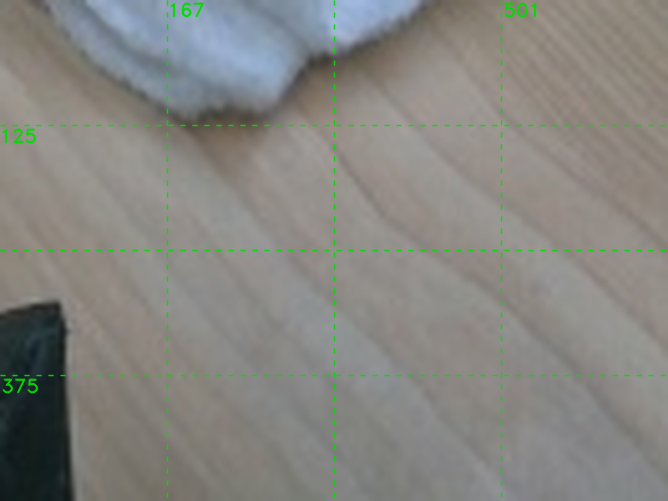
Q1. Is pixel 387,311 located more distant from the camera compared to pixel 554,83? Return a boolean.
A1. false

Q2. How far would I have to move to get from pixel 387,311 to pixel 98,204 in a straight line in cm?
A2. 4.3 centimeters

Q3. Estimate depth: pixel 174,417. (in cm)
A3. 14.0 centimeters

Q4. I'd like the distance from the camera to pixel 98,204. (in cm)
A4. 15.1 centimeters

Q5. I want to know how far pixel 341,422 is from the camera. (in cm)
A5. 14.5 centimeters

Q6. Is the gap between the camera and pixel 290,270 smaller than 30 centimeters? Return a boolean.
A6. true

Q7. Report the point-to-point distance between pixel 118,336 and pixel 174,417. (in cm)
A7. 1.3 centimeters

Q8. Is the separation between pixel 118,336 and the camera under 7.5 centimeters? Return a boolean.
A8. false

